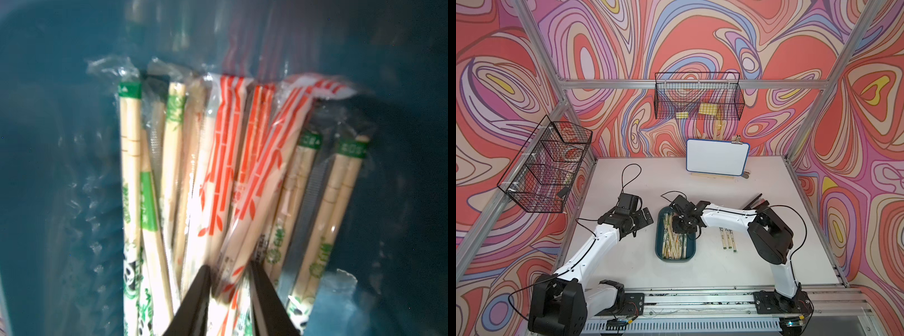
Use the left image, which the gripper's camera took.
Q: move needed by the fingertips to reach the box at (46, 146), gripper frame
Use a full sentence.
A: To touch the box at (46, 146), the robot must shift its gripper 7.9 centimeters to the left, 6.0 centimeters up and 1.1 centimeters forward.
